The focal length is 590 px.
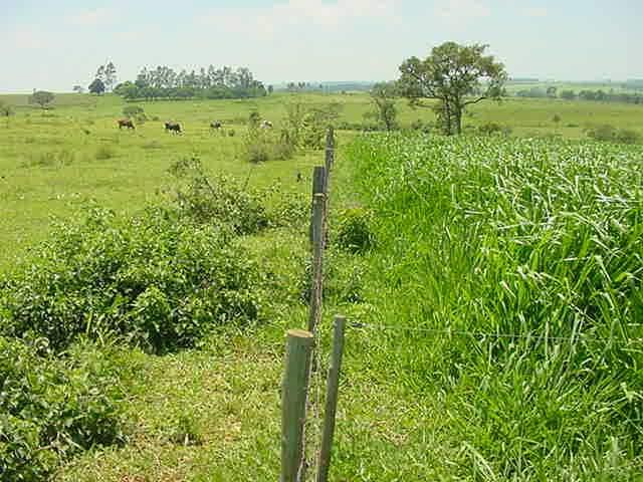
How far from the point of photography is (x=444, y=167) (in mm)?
8477

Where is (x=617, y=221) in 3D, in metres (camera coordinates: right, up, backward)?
(2.04, 0.14, -4.09)

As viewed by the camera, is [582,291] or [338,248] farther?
[338,248]

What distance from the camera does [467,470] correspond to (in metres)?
3.38

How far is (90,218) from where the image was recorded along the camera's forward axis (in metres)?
6.62

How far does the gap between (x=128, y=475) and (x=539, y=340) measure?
8.78 ft

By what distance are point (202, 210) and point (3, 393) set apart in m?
6.83

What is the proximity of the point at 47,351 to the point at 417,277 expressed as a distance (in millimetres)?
3203

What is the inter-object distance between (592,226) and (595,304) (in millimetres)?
579

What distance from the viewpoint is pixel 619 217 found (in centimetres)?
443

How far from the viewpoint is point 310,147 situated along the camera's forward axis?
2811cm

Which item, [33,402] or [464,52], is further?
[464,52]

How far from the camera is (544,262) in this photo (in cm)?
420

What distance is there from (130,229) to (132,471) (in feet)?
10.9

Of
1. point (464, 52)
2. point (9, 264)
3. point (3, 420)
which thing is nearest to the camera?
point (3, 420)

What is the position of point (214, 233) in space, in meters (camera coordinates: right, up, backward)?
(-1.27, 0.09, -7.05)

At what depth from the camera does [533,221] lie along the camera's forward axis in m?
4.78

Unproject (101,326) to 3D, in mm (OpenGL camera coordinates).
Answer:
(-2016, -789, -5449)

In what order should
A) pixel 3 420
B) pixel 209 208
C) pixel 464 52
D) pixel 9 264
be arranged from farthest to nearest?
1. pixel 464 52
2. pixel 209 208
3. pixel 9 264
4. pixel 3 420

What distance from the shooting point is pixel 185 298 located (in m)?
5.91

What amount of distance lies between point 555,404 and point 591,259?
111 cm

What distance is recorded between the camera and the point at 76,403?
12.8ft

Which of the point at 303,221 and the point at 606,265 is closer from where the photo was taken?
the point at 606,265
